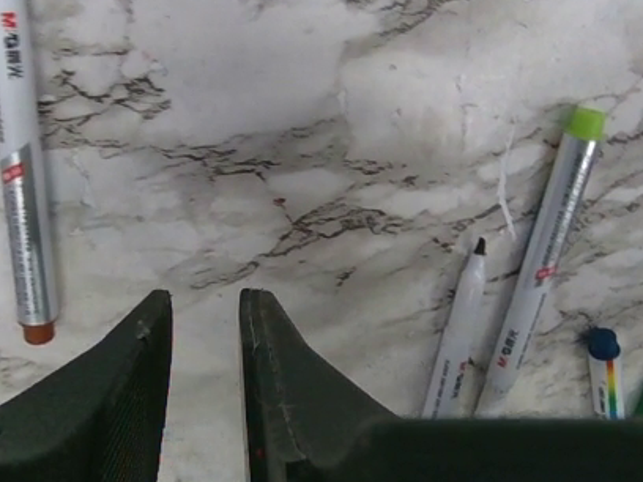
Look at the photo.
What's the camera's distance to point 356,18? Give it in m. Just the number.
0.182
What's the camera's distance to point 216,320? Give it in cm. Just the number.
21.0
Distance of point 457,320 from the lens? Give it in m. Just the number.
0.233
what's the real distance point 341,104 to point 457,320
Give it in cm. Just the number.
8.6
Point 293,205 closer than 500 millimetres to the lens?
yes
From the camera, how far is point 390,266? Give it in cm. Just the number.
22.3
